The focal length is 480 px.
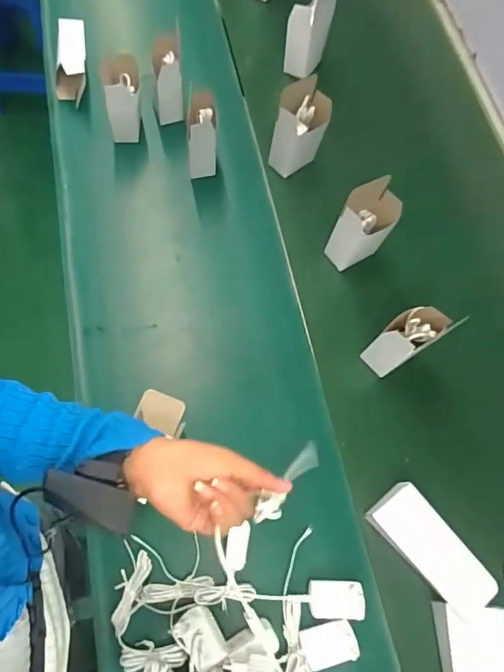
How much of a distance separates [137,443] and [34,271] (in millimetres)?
2223

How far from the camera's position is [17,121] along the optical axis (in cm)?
174.8

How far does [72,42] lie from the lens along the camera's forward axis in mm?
791

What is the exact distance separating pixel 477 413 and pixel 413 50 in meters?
0.582

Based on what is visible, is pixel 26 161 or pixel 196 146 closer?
pixel 196 146

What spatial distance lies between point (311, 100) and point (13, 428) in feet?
2.098

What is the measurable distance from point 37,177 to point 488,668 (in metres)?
2.123

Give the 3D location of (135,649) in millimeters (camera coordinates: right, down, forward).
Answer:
(-140, 370, 532)

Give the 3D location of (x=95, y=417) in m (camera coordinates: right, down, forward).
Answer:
(-0.134, 0.069, 0.381)

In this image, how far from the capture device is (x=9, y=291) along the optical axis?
7.569 ft

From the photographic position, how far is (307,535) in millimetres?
599

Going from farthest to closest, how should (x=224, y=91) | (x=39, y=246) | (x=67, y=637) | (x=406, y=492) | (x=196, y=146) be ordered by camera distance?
(x=39, y=246)
(x=224, y=91)
(x=196, y=146)
(x=406, y=492)
(x=67, y=637)

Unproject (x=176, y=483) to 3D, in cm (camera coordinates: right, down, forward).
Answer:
(-6.3, 11.8, 37.0)

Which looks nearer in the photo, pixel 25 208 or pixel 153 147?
pixel 153 147

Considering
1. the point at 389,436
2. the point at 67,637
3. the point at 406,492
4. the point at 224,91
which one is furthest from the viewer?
the point at 224,91

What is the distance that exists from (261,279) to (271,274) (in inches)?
0.70

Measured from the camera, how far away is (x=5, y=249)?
2200 millimetres

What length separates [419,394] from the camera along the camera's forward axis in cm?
80.9

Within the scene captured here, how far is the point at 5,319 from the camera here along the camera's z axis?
92.92 inches

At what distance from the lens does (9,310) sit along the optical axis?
234.8 centimetres

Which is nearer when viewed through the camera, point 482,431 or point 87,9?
point 482,431

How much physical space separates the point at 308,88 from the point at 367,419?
51.9 cm

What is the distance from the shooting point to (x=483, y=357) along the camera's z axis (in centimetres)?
78.3
